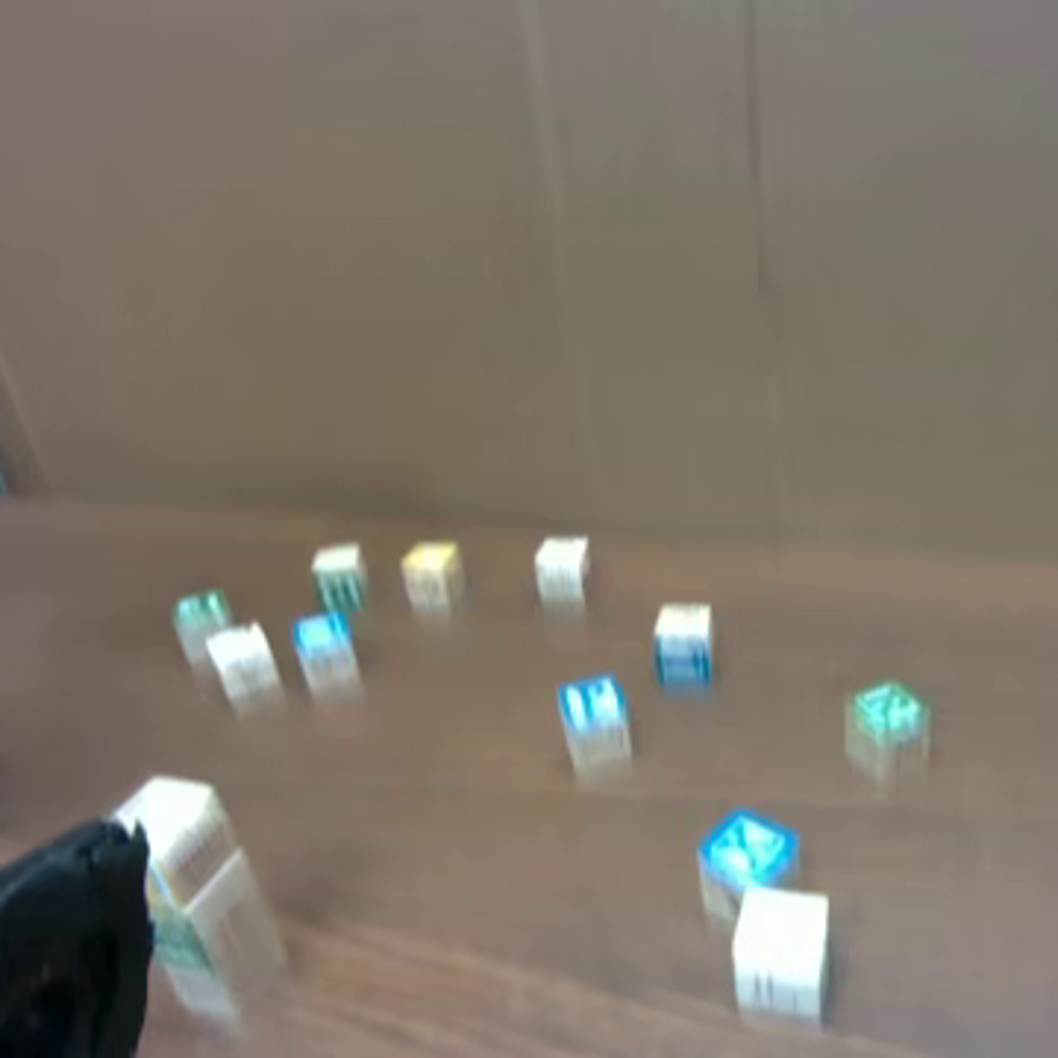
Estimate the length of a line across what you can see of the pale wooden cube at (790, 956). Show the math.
Real span ≈ 3.2 cm
Endpoints: (733, 956), (827, 956)
Apparent span = 827 - 733 = 94 px
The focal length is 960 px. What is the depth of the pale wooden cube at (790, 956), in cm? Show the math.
Distance from the camera = focal length * real span / apparent span = 960 * 3.2 / 94 = 32.7 cm
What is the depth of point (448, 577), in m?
0.634
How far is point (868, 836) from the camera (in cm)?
41.2
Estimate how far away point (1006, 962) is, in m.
0.347
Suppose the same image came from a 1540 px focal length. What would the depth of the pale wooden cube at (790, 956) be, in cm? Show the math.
Distance from the camera = focal length * real span / apparent span = 1540 * 3.2 / 94 = 52.4 cm
